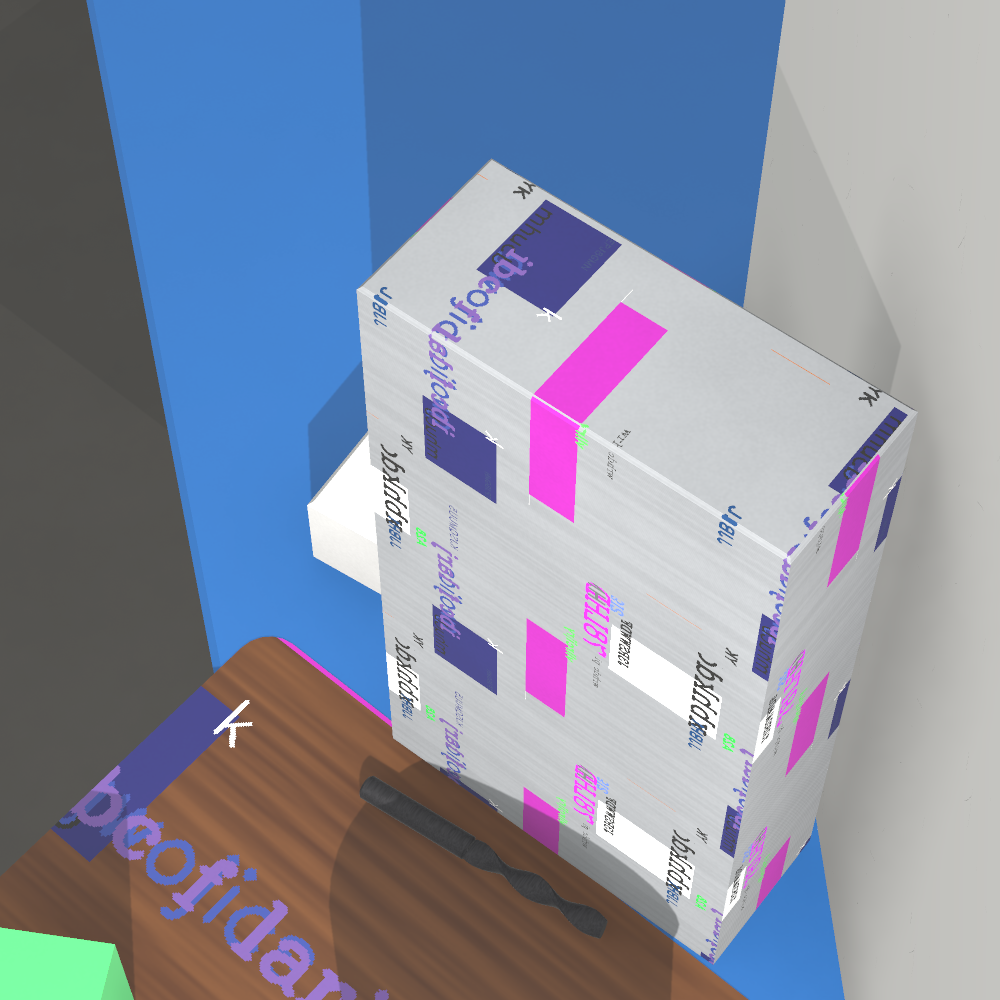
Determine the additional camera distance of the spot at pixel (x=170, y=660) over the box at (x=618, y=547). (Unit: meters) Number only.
0.954
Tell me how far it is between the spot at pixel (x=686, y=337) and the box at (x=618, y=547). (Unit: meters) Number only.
0.040
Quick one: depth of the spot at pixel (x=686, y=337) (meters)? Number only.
0.424
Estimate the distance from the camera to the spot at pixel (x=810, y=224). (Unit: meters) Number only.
0.525
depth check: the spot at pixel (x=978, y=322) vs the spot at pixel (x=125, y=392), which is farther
spot at pixel (x=125, y=392)
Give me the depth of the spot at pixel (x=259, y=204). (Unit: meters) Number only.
0.669
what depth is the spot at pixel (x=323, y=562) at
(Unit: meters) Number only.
0.605
